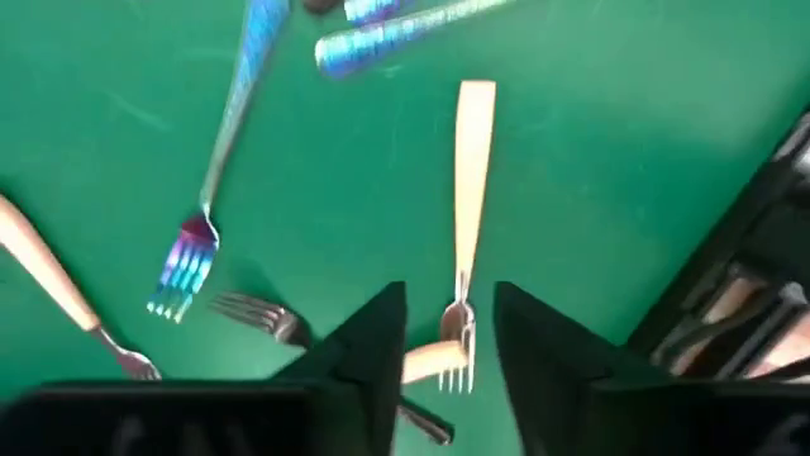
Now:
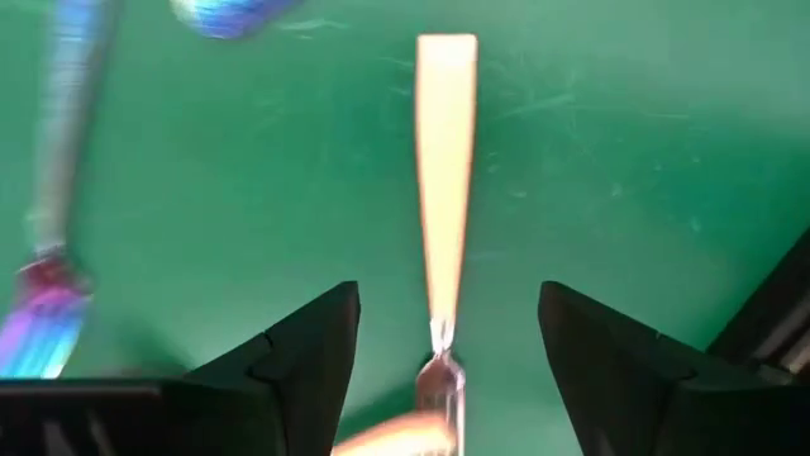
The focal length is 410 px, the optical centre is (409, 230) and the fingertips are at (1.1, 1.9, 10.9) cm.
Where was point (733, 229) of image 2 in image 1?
[665, 219]
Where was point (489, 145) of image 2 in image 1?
[500, 155]
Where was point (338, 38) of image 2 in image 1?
[409, 78]
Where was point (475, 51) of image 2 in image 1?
[494, 94]
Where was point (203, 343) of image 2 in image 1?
[293, 287]
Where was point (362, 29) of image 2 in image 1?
[425, 73]
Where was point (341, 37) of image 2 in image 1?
[411, 77]
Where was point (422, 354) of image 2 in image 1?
[446, 297]
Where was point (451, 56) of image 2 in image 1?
[479, 98]
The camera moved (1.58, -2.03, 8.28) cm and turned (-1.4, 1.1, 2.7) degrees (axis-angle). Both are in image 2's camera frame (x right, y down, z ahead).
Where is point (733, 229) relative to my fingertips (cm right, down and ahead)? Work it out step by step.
In image 1: (665, 219)
Lens distortion: small
With the camera's turn undone = (665, 219) rotated by (1.4, -1.1, -2.7) degrees = (653, 197)
Parallax in x = 653 - 733 = -80 px
Pixels from centre = 653 - 409 = 244 px
Depth = (focal length * move right - pixels from centre * move ahead) / parallax = (410 * 1.58 - 244 * 8.28) / (-80) = (647.8 - 2020.32) / (-80) = -1372.52 / (-80) = 17.2 cm
Right of the camera ≈ 13.8 cm
Down from the camera ≈ 0.0 cm
Offset = (right, down, depth) - fingertips = (13.8, 0.0, 17.2) - (1.1, 1.9, 10.9) = (12.7, -1.9, 6.3) cm
Between the fingers? no
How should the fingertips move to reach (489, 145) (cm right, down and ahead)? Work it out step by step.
In image 1: (500, 155)
Lens distortion: small
With the camera's turn undone = (500, 155) rotated by (1.4, -1.1, -2.7) degrees = (488, 141)
Parallax in y = 141 - 145 = -4 px, too small to triangulate
Depth ≈ 15.8 cm
Right of the camera = (x - centre x) * depth / focal length = (489 - 409) * 15.8 / 410 = 3.1 cm
Down from the camera = (y - centre y) * depth / focal length = (145 - 230) * 15.8 / 410 = -3.3 cm
Offset = (right, down, depth) - fingertips = (3.1, -3.3, 15.8) - (1.1, 1.9, 10.9) = (2.0, -5.2, 4.9) cm
Between the fingers? no
